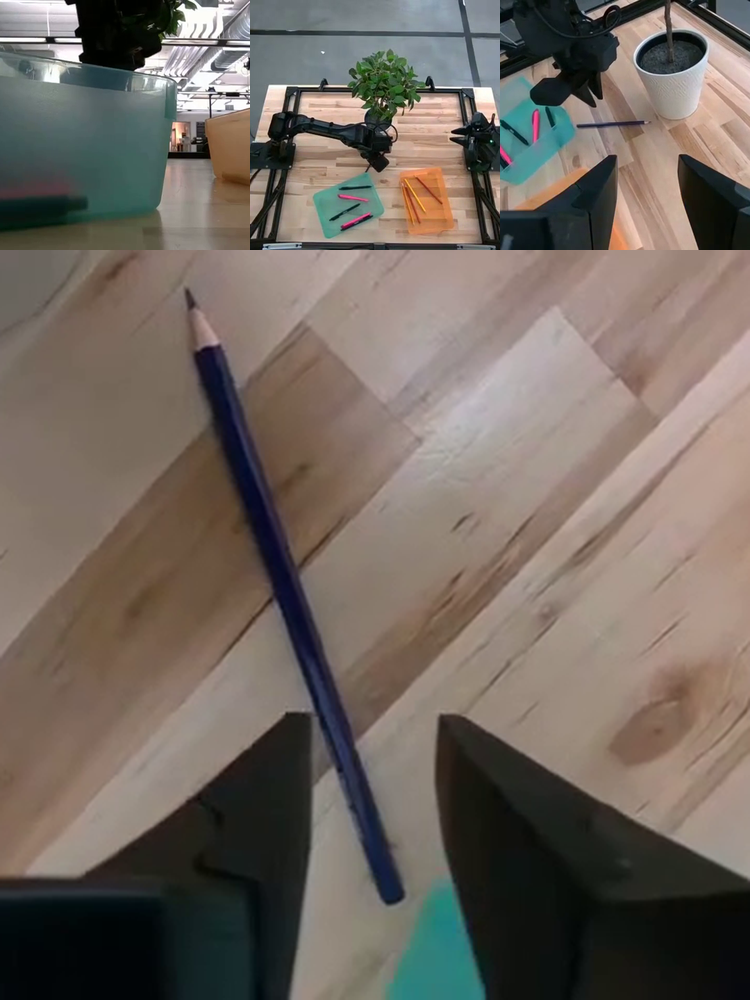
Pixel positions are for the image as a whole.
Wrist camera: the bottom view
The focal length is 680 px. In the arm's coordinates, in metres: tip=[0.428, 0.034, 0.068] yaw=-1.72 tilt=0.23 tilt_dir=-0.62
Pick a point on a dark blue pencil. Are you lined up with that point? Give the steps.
Dark blue pencil: at (278, 584)
Where the gripper would land: (331, 661)
Error right in the picture ≈ -0.014 m
Error up in the picture ≈ 0.021 m
Picture right, in the arm's axes = (cos(yaw), sin(yaw)) = (cos(-1.72), sin(-1.72)) = (-0.149, -0.989)
Picture up, in the arm's axes = (-sin(yaw), cos(yaw)) = (0.989, -0.149)
Move = error right × picture right + error up × picture up = -0.014 × (-0.149, -0.989) + 0.021 × (0.989, -0.149) = (0.023, 0.011) m
Goal = tip + move = (0.428, 0.034) + (0.023, 0.011) = (0.451, 0.045) m
Distance to move = √(0.023² + 0.011²) = 0.025 m
Lined up (within 0.02 m)? 0.025 ≥ 0.02, so no
